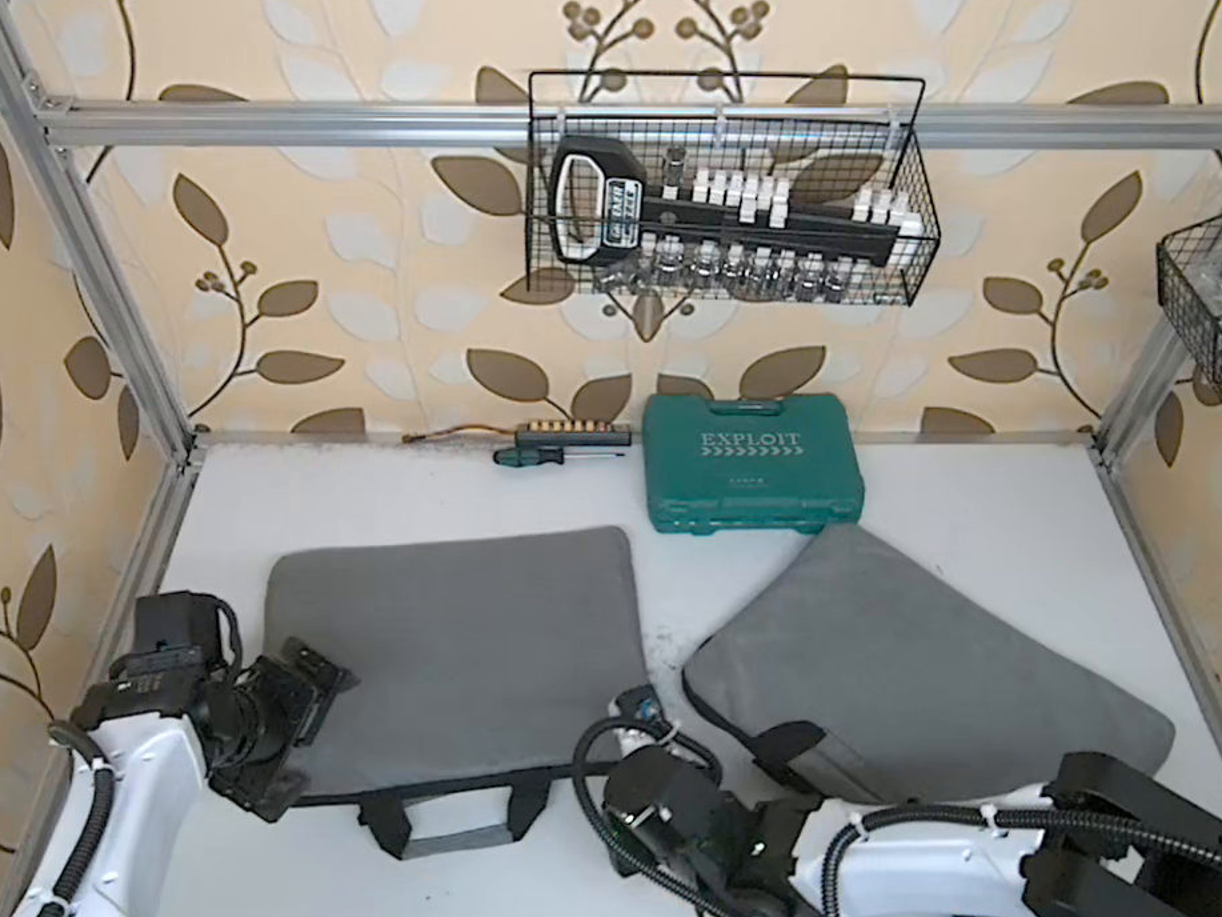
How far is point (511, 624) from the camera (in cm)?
103.7
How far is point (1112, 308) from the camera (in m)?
1.119
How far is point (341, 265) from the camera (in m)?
1.075
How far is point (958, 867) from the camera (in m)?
0.526
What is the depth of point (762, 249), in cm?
88.0
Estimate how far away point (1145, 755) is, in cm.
94.8
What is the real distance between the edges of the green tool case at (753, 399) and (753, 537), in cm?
20.2
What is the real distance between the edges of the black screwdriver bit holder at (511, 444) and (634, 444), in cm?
15.3
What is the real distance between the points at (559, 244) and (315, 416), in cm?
48.1
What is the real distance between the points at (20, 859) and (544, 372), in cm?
75.5
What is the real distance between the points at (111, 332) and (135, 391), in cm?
8.7
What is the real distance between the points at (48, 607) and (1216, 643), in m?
1.253
